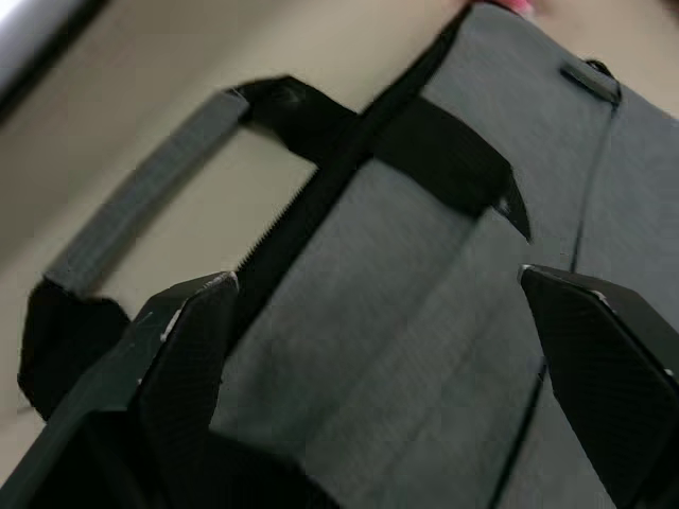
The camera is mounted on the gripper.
Do you think the black strap handles at column 137, row 202 or the surface at column 545, row 160 is closer to the camera? -> black strap handles at column 137, row 202
Estimate the camera's range to the surface at column 351, row 277. [millimeters] Just the number. -> 125
Work out how far the surface at column 329, row 203 is from the camera's viewpoint. [millimeters] Just the number. -> 135
